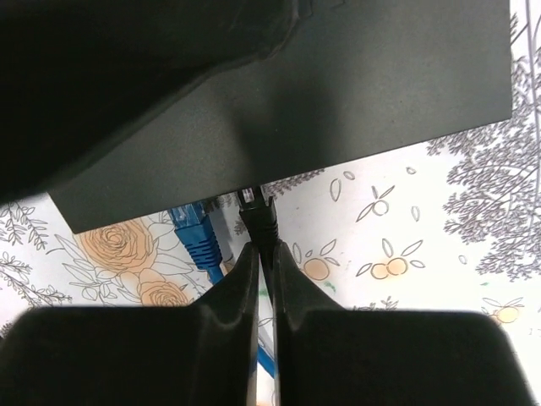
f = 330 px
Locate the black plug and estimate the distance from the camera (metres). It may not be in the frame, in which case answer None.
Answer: column 260, row 216, 0.136 metres
